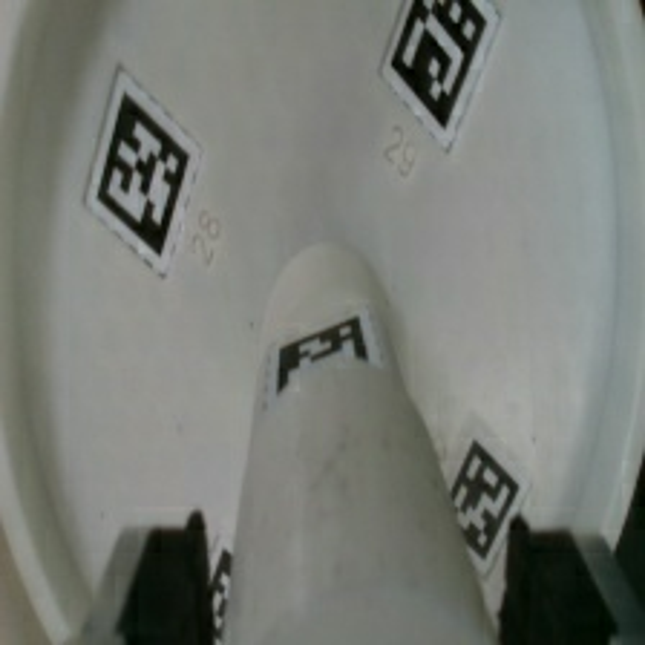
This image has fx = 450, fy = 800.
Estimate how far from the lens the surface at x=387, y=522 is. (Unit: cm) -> 6.1cm
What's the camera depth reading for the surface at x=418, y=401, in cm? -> 15.1cm
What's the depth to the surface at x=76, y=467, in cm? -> 14.8cm
